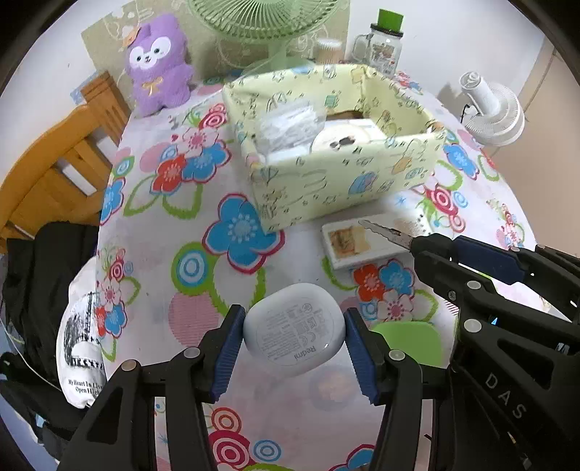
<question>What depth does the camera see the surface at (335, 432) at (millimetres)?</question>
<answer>156mm</answer>
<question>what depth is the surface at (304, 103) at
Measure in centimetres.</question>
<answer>22.5cm</answer>
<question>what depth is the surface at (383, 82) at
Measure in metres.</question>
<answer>0.200m</answer>
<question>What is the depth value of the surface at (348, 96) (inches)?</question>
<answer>9.6in</answer>
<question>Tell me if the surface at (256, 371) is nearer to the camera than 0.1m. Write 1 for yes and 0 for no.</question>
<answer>0</answer>
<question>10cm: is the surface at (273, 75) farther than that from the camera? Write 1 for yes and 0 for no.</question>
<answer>1</answer>
